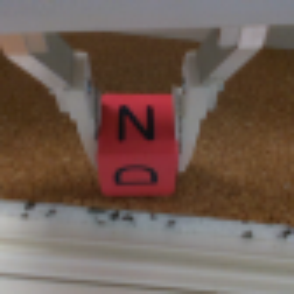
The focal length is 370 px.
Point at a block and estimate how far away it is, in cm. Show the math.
Pixel: (138, 152)
Edges: (99, 145), (176, 145)
Apparent size = 176 - 99 = 77 px
True size ≈ 3.5 cm
Distance from the camera = focal length × true size / apparent size = 370 × 3.5 / 77 = 16.8 cm
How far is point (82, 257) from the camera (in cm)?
15.2
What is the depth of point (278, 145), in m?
0.210
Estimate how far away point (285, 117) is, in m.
0.241
